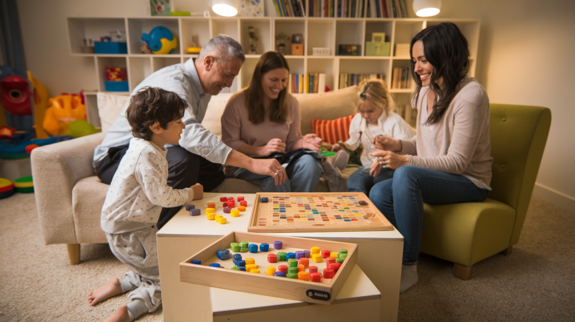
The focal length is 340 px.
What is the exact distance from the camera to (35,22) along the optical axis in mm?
3580

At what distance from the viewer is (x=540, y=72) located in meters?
2.66

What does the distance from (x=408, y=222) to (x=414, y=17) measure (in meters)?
2.96

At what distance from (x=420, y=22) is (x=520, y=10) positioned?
0.85 m

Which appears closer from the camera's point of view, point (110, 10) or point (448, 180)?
point (448, 180)

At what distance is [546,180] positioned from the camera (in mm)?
2650

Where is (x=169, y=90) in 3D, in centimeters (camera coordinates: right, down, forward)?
(-53, -32, 151)

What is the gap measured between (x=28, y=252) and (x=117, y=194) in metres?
0.98

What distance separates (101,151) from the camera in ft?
5.44

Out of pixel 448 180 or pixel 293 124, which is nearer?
pixel 448 180

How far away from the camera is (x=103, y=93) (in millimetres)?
2090

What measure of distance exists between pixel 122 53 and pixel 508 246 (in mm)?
3653

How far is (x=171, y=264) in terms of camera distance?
3.31ft

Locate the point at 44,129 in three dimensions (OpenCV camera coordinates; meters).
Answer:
(-2.53, -0.32, 3.51)

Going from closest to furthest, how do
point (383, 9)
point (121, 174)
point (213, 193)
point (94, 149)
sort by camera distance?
point (121, 174)
point (213, 193)
point (94, 149)
point (383, 9)

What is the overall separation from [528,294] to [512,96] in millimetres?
2254

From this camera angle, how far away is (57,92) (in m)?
3.75

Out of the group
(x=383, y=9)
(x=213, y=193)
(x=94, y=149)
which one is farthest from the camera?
(x=383, y=9)

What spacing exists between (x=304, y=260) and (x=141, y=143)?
27.6 inches

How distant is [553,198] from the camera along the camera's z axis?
251 centimetres

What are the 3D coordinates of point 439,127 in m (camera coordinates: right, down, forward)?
(0.64, -0.14, 1.42)

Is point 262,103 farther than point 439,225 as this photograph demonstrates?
Yes

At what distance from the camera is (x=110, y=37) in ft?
11.8
